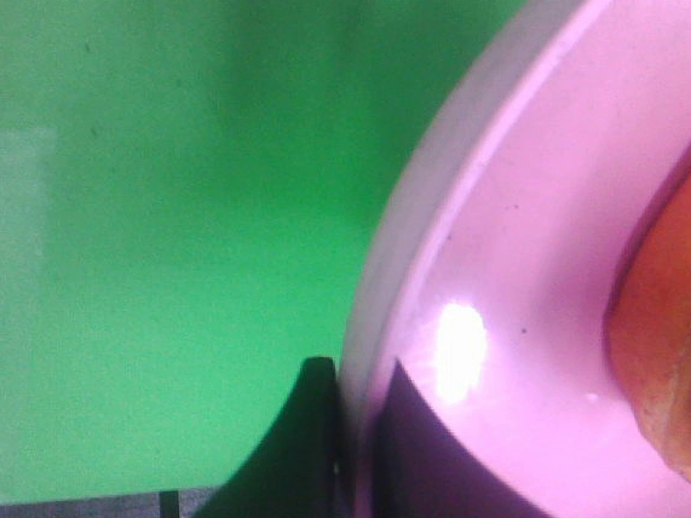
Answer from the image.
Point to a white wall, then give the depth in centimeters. white wall not visible
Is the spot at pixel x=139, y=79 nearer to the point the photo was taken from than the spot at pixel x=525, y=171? nope
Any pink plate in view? yep
